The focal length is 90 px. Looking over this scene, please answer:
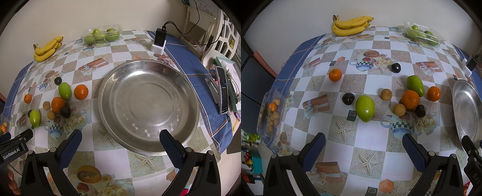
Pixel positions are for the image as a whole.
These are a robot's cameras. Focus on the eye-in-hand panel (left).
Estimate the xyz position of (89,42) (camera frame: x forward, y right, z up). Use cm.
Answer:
(33.4, -13.8, 27.4)

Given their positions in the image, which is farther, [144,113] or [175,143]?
[144,113]

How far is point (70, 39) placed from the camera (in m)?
0.403

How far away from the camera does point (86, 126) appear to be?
0.189m

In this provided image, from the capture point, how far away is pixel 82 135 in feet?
0.590

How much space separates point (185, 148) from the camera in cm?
6.1

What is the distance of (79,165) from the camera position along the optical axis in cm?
14.6

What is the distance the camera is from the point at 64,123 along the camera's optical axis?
19.2cm

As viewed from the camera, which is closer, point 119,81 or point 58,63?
point 119,81

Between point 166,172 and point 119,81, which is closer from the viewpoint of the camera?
point 166,172

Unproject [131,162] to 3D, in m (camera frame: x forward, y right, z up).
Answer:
(0.148, 0.021, -0.111)

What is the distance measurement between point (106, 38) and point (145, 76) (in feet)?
0.836

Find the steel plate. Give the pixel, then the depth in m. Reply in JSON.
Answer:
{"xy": [194, 96], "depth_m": 0.172}

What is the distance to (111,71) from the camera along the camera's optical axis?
0.214 meters

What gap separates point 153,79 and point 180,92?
83 mm

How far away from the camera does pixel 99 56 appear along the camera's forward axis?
29.6 cm

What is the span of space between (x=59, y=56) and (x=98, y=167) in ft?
1.545

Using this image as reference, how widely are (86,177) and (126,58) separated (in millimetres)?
343
